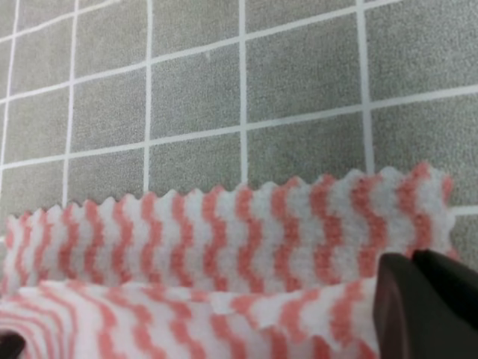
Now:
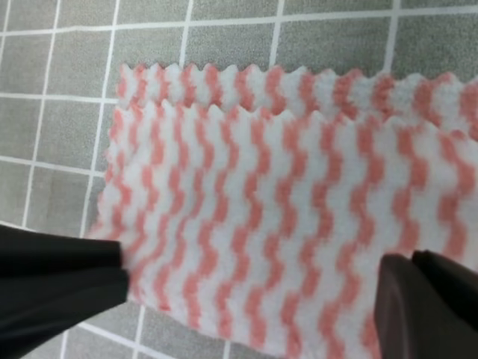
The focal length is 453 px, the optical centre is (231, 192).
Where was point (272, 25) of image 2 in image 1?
[142, 149]
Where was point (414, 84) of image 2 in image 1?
[270, 191]
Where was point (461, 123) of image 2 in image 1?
[315, 222]
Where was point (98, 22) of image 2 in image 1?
out of view
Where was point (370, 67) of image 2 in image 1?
[231, 179]
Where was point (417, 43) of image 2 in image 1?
[267, 153]
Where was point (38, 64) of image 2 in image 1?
out of view
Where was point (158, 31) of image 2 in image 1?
[41, 166]
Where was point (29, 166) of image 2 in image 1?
out of view
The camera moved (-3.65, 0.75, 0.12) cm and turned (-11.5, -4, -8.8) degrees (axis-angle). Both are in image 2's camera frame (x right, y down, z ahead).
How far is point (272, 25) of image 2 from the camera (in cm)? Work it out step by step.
In image 1: (142, 149)
Lens distortion: small
With the camera's turn undone = (142, 149) rotated by (11.5, 4, 8.8) degrees = (186, 44)
Shift in x = 186 − 272 = -86 px
Pixels from centre = 186 − 231 = -45 px
Depth = (focal length × move right − pixels from centre × move ahead) ÷ shift = (453 × (-3.65) − (-45) × 0.12) ÷ (-86) = (-1653.45 − (-5.4)) ÷ (-86) = -1648.05 ÷ (-86) = 19.2 cm
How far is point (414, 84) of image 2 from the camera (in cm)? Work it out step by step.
In image 1: (270, 191)
Lens distortion: small
With the camera's turn undone = (270, 191) rotated by (11.5, 4, 8.8) degrees = (310, 107)
Shift in x = 310 − 414 = -104 px
Pixels from centre = 310 − 231 = 79 px
Depth = (focal length × move right − pixels from centre × move ahead) ÷ shift = (453 × (-3.65) − 79 × 0.12) ÷ (-104) = (-1653.45 − 9.48) ÷ (-104) = -1662.93 ÷ (-104) = 16.0 cm
